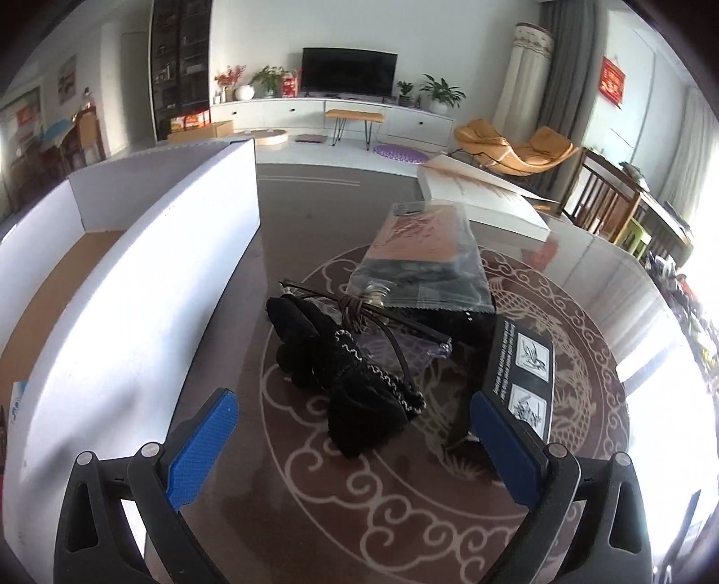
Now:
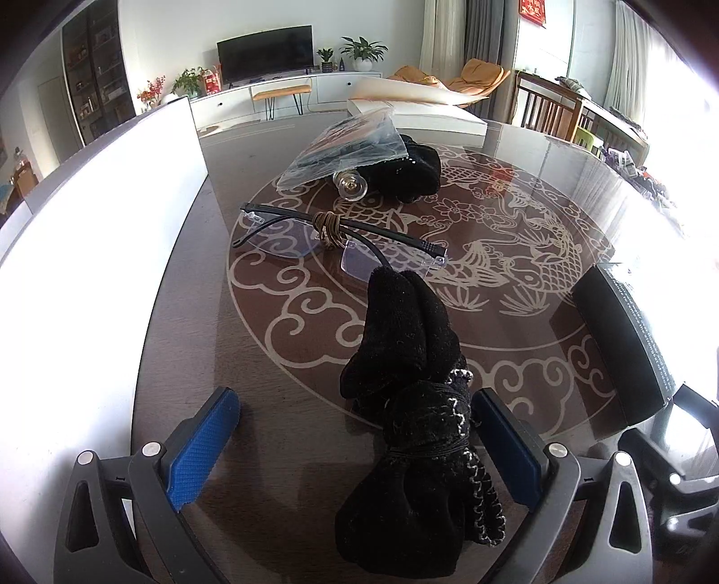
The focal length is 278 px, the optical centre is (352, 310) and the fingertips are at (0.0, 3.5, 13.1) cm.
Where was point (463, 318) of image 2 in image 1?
[456, 483]
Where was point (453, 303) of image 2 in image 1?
[455, 469]
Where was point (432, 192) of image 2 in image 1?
[484, 345]
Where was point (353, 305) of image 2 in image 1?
[370, 457]
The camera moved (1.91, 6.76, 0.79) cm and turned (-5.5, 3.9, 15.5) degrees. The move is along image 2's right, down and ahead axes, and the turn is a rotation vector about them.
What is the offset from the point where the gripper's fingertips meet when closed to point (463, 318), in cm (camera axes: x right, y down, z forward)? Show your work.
Match in image 1: (456, 483)
Lens distortion: too large to triangulate
Depth ≈ 13.9 cm
Right of the camera ≈ 5.9 cm
Down from the camera ≈ 0.4 cm
From the fingertips = (right, down, depth) - fingertips = (5.9, 0.4, 13.9) - (0.0, 3.5, 13.1) = (5.9, -3.1, 0.8) cm
Would closing now pinch that exact spot? no
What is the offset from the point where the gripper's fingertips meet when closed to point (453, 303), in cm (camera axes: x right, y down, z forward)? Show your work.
Match in image 1: (455, 469)
Lens distortion: too large to triangulate
Depth ≈ 14.5 cm
Right of the camera ≈ 5.6 cm
Down from the camera ≈ -0.4 cm
From the fingertips = (right, down, depth) - fingertips = (5.6, -0.4, 14.5) - (0.0, 3.5, 13.1) = (5.6, -3.9, 1.4) cm
Would closing now pinch that exact spot? no
